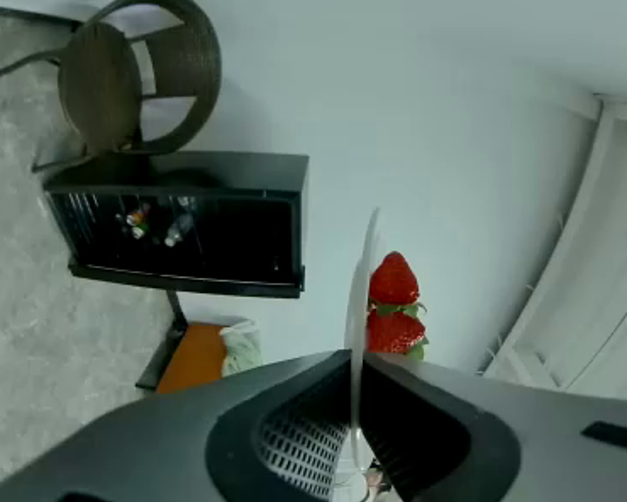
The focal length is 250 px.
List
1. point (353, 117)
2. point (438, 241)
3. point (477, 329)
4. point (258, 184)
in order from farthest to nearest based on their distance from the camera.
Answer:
point (477, 329)
point (438, 241)
point (353, 117)
point (258, 184)

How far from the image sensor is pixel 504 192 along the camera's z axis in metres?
1.138

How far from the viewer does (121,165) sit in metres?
0.839

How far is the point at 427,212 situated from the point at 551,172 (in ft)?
2.619

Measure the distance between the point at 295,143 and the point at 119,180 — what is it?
2.409 feet

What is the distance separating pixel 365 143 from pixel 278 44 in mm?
581

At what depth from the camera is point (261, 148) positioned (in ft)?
3.778

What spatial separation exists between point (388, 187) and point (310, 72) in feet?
2.134

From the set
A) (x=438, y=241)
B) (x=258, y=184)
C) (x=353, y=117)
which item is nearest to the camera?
(x=258, y=184)

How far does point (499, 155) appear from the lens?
40.74 inches

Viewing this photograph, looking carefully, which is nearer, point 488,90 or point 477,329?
point 488,90

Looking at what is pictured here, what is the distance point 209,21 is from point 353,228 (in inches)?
43.67

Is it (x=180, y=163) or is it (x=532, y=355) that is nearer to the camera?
(x=180, y=163)

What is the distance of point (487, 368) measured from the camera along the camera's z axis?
1.923 metres

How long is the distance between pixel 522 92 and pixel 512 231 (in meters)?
0.806

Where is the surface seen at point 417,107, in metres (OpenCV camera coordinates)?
(0.456, -0.644, 0.975)

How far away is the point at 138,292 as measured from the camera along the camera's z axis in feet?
4.768

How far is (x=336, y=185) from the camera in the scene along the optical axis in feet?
4.010

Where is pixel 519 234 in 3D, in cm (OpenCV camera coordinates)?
(125.7, -8.0, 126.6)

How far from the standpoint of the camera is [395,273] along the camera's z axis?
0.470ft

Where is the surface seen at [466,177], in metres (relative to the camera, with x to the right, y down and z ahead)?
(0.777, -0.372, 1.121)

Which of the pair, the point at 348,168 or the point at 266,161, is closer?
the point at 266,161

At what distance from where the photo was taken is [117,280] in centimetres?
94.2
